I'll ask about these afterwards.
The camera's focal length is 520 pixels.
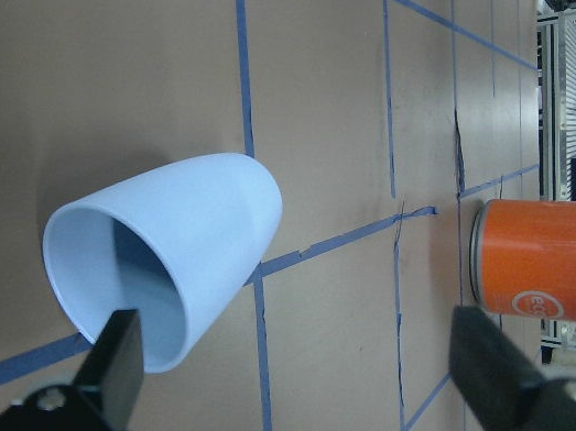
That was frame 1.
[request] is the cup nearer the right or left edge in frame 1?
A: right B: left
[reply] B: left
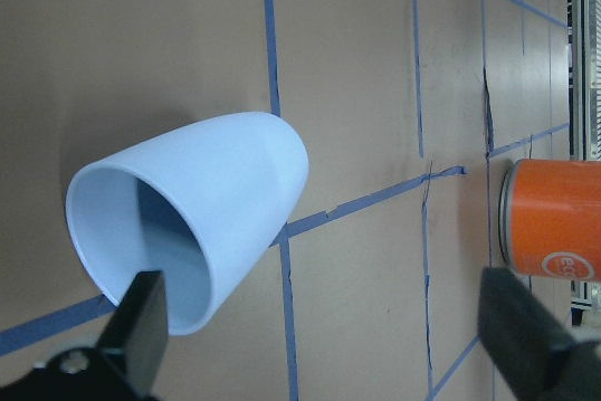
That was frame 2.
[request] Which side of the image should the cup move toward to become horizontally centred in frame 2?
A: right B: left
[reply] A: right
